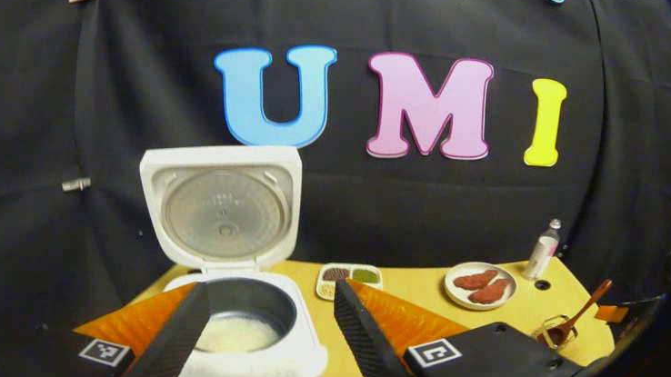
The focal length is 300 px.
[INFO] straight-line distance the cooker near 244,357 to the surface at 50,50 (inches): 40.6
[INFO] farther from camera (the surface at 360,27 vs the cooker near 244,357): surface at 360,27
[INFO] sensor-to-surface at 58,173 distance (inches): 23.6
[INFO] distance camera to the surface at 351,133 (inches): 29.7
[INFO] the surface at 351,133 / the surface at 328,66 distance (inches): 8.2
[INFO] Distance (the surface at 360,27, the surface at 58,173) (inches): 41.0
